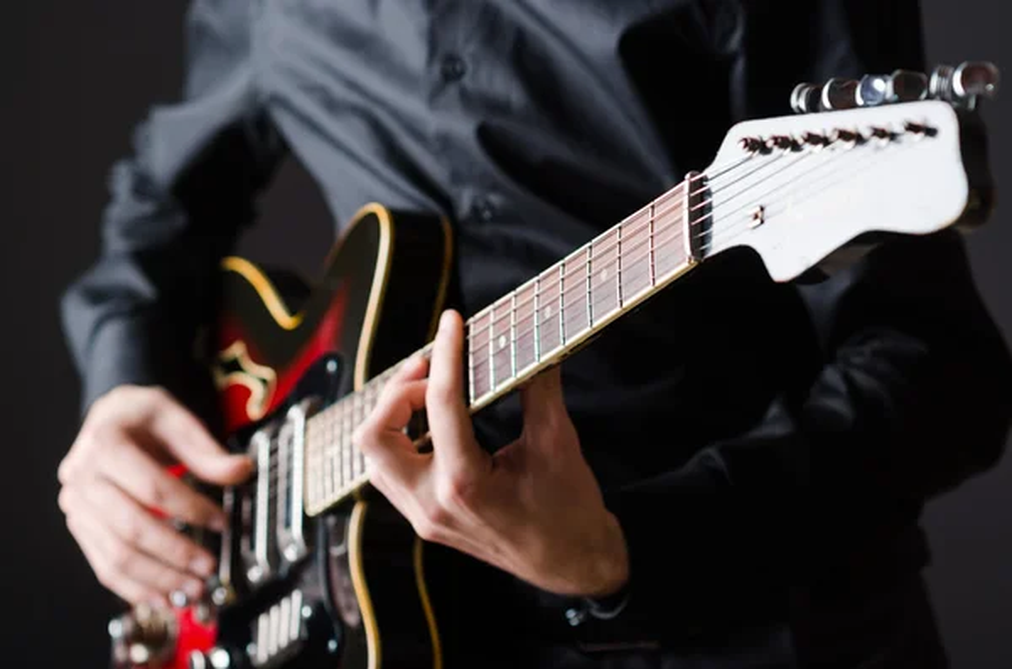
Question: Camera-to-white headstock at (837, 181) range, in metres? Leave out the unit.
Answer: 1.032

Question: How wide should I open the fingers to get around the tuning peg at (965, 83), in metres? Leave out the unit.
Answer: 0.023

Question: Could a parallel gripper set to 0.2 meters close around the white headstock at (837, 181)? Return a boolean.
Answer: true

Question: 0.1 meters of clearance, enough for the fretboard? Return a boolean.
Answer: true

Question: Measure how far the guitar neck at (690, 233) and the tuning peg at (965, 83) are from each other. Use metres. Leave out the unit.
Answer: 0.194

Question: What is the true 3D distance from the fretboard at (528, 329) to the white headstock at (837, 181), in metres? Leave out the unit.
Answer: 0.265

